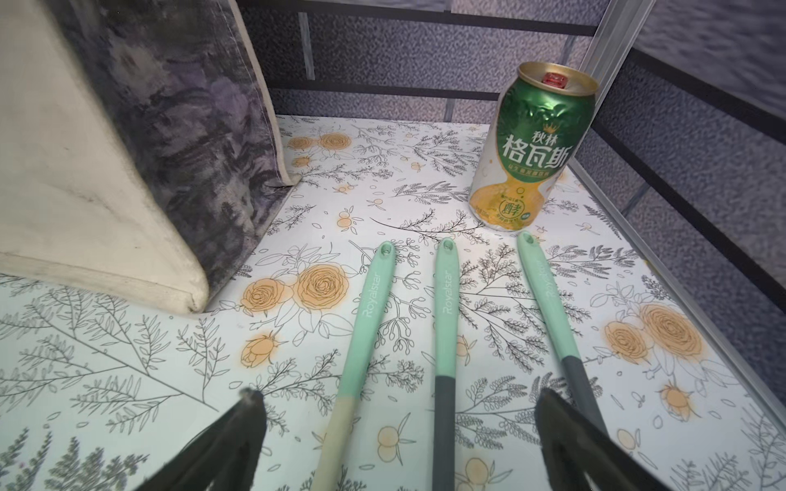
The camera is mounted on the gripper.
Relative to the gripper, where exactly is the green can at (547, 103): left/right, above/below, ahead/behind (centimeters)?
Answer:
Right: 9.6 cm, up: 8.6 cm, forward: 13.7 cm.
